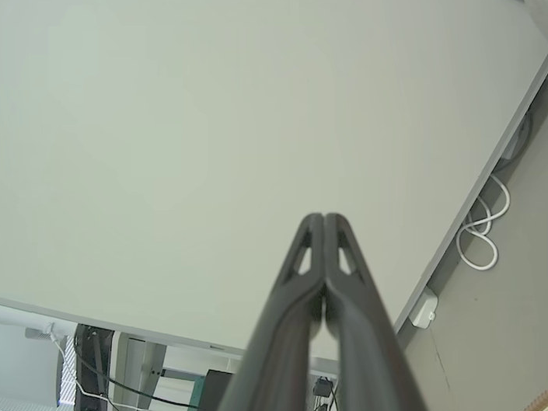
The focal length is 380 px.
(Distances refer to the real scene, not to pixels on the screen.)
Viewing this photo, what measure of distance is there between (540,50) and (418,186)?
0.330 meters

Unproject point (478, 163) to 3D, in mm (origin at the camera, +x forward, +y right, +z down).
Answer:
(720, 411, -85)

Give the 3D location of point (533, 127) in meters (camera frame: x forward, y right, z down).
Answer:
(0.710, 0.529, -0.160)

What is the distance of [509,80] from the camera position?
64.0 centimetres

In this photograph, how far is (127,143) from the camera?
0.753m

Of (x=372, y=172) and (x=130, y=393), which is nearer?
(x=372, y=172)

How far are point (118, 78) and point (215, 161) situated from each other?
0.707 ft

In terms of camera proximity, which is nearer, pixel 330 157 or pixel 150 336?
pixel 330 157

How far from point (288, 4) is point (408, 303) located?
0.712 meters

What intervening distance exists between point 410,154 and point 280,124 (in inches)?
10.24

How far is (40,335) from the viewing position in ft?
3.866

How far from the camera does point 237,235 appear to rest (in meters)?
0.838

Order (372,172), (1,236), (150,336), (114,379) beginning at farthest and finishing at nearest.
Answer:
1. (114,379)
2. (150,336)
3. (1,236)
4. (372,172)

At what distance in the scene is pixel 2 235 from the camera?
87.5 cm

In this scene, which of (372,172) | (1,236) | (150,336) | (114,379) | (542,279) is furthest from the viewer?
(114,379)

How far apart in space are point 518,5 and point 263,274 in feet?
2.375

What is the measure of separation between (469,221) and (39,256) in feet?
3.212

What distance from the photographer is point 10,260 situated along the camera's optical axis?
0.908 metres

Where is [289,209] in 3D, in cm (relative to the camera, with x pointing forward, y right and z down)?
(79.9, 3.2, 0.9)

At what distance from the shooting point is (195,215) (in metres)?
0.821

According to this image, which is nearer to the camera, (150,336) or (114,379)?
(150,336)

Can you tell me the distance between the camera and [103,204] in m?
0.822

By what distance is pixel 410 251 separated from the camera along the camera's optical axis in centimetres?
83.3
